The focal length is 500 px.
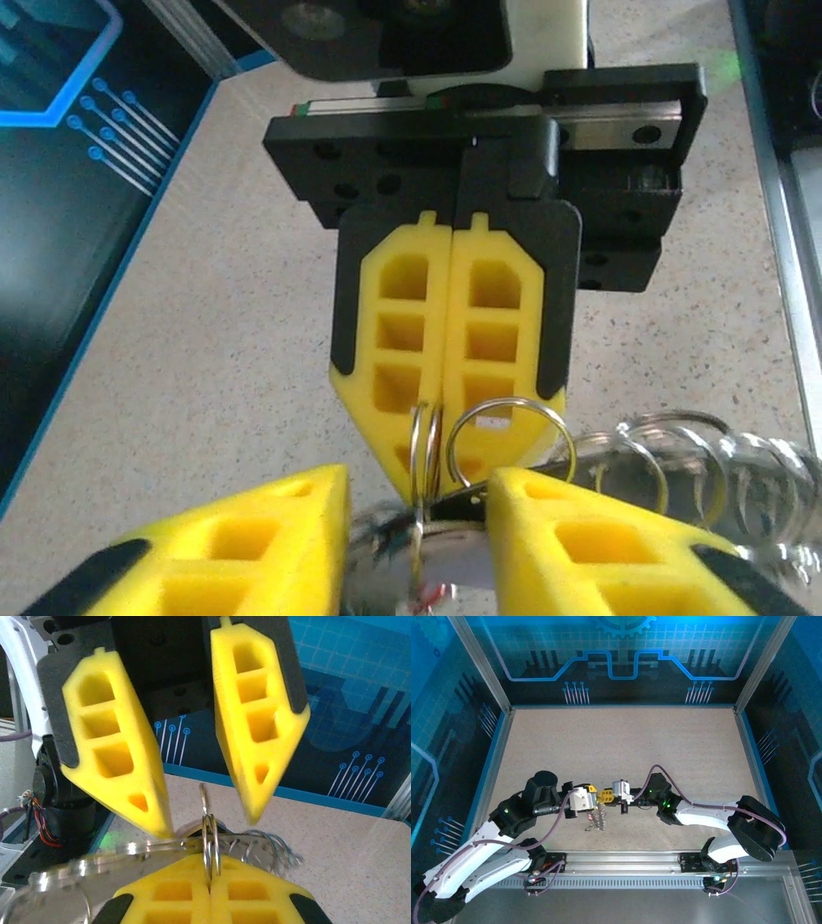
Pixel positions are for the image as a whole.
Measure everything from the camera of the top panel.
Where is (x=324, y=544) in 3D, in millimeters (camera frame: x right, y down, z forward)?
(-12, 33, 70)

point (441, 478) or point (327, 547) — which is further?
point (441, 478)

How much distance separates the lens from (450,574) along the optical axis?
96mm

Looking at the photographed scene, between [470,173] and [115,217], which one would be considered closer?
[470,173]

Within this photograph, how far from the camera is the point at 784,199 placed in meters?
0.332

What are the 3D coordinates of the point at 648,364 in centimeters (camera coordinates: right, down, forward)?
(15.2, 3.6, 31.9)

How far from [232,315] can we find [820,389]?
0.483 metres

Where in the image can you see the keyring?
(432,442)

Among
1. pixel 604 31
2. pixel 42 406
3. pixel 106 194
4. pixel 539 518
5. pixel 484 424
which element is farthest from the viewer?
pixel 106 194

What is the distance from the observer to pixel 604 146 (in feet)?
0.385

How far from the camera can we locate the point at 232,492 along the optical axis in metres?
0.412

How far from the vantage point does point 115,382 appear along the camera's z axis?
555mm

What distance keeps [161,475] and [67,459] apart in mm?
156

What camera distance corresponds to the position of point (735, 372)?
0.295 meters

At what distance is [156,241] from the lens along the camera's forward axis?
0.665 m

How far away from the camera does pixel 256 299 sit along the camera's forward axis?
1.698 feet

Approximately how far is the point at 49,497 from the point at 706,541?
0.628m

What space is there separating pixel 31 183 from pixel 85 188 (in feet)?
0.212
